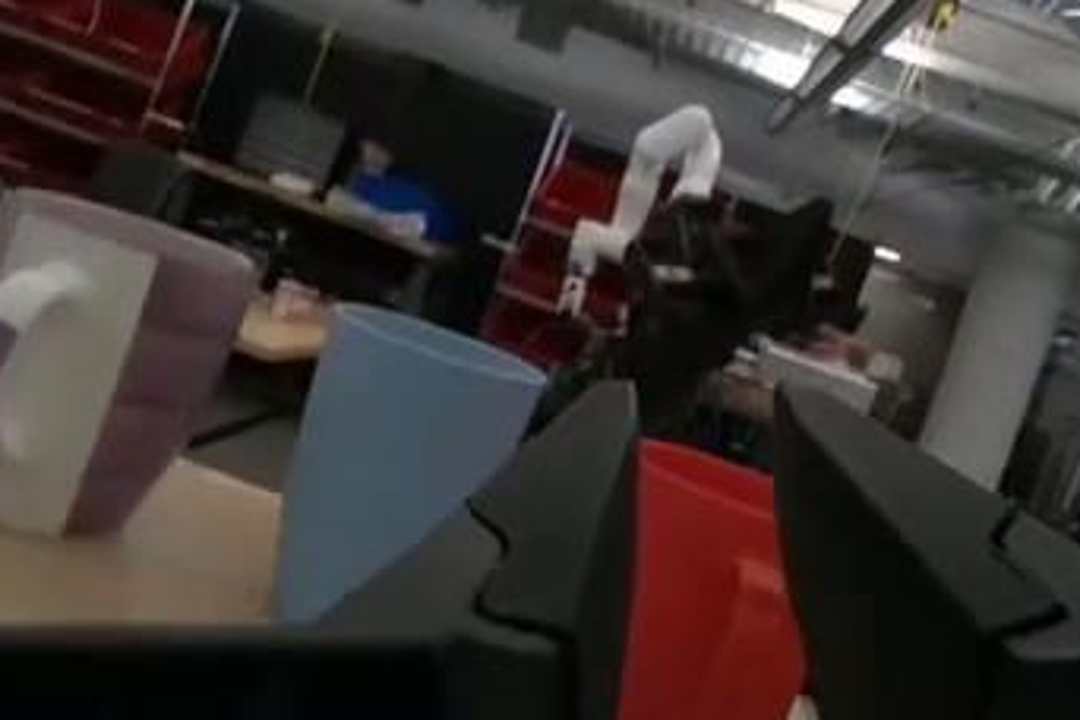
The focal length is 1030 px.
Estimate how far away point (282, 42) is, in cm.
481.2
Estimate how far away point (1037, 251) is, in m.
4.991
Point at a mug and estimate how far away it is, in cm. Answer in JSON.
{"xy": [105, 304], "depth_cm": 32.0}
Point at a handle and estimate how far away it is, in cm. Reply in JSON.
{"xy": [42, 285], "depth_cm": 30.4}
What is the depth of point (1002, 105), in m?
4.929
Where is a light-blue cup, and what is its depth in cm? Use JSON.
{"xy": [421, 399], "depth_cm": 32.7}
